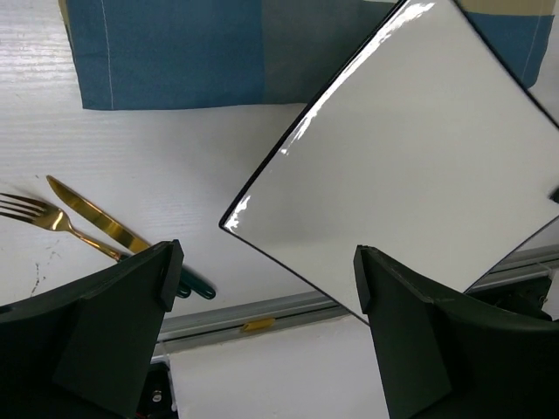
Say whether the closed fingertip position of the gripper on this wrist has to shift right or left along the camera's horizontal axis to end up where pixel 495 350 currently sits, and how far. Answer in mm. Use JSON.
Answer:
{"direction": "right", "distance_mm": 42}

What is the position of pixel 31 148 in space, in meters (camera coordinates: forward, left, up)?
(0.278, 0.203, 0.052)

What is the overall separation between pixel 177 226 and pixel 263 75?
16.5cm

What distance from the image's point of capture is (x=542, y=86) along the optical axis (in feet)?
1.35

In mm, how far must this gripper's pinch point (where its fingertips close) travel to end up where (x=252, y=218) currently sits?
100

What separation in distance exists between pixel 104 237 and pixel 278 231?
179mm

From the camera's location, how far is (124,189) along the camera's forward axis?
0.31 m

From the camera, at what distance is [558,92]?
422mm

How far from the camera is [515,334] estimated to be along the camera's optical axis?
5.2 cm

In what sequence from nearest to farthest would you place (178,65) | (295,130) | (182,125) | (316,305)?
(295,130)
(178,65)
(182,125)
(316,305)

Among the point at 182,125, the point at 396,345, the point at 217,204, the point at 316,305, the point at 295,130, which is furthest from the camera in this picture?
the point at 316,305

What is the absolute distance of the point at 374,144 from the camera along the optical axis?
235 mm

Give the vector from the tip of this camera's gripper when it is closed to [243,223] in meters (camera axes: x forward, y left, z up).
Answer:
(0.100, 0.020, 0.009)

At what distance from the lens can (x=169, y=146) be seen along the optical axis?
1.017ft

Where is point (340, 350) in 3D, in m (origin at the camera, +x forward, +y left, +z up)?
(0.474, -0.084, -0.191)

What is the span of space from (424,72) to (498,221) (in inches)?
5.41

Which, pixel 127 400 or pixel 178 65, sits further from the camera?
pixel 178 65

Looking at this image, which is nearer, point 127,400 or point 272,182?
point 127,400

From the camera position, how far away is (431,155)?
0.792ft

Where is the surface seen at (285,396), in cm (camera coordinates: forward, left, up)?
(47.9, -0.8, -25.9)

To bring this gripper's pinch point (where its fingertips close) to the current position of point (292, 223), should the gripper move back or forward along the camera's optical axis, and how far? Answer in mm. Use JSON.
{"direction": "forward", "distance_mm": 105}

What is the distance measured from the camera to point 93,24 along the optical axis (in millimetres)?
254

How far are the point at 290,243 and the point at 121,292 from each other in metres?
0.17

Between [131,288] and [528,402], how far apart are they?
0.336ft

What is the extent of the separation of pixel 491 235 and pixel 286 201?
17.2cm

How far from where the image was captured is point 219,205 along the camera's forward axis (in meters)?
0.35

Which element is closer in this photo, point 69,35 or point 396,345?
point 396,345
